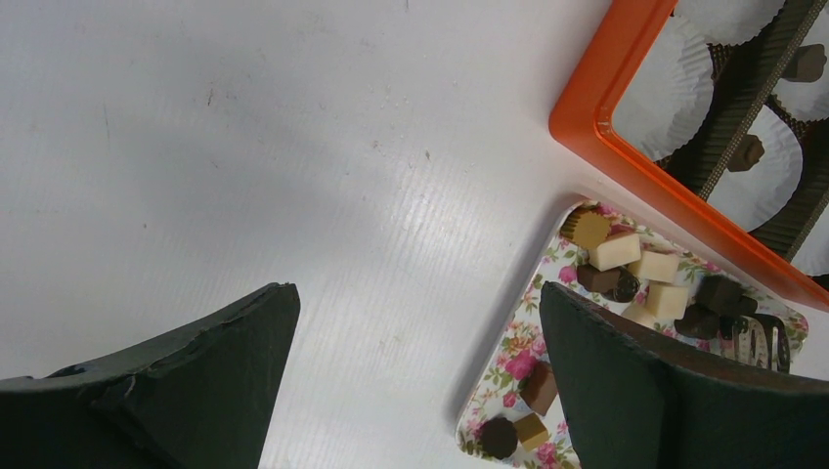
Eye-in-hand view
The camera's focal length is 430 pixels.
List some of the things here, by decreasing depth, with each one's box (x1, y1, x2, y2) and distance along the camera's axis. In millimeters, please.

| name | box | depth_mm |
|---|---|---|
| dark brown chocolate | [675, 304, 720, 340] | 352 |
| dark brown chocolate | [696, 276, 744, 317] | 351 |
| white paper plate | [708, 107, 803, 231] | 338 |
| white chocolate | [645, 282, 689, 320] | 331 |
| milk chocolate | [514, 413, 550, 451] | 330 |
| floral tray | [457, 201, 808, 469] | 327 |
| dark brown chocolate | [480, 417, 518, 459] | 326 |
| white chocolate | [628, 250, 679, 283] | 324 |
| dark brown chocolate | [601, 268, 640, 303] | 322 |
| dark brown chocolate | [727, 134, 764, 172] | 321 |
| dark brown chocolate | [520, 362, 557, 416] | 321 |
| dark brown chocolate | [577, 265, 620, 293] | 314 |
| white chocolate | [589, 233, 641, 272] | 313 |
| white paper plate | [612, 18, 714, 161] | 301 |
| orange plastic crate | [549, 0, 829, 312] | 262 |

